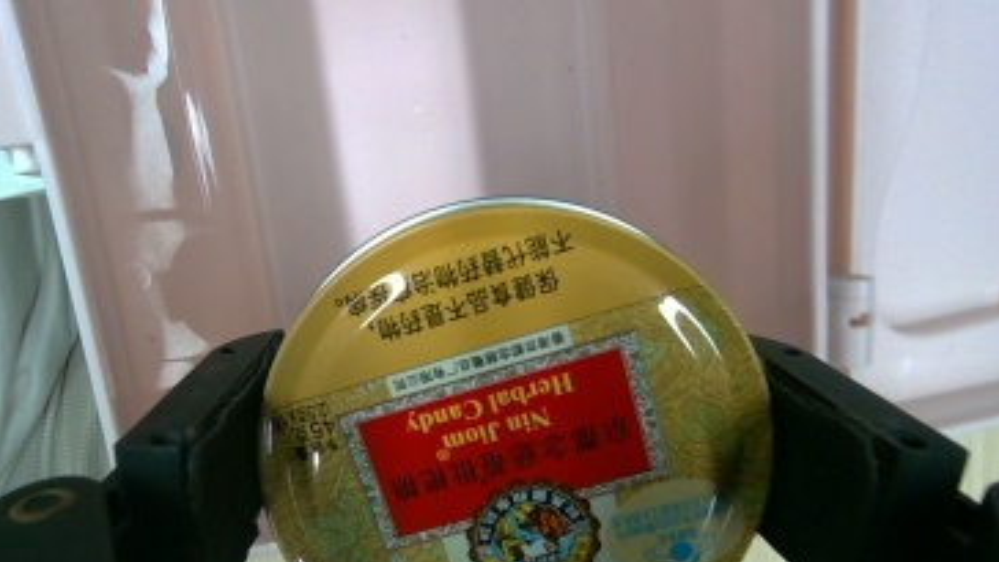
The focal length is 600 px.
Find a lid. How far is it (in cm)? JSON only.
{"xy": [517, 445], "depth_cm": 7.0}
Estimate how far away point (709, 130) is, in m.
0.240
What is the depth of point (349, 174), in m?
0.239
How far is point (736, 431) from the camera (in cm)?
7.0
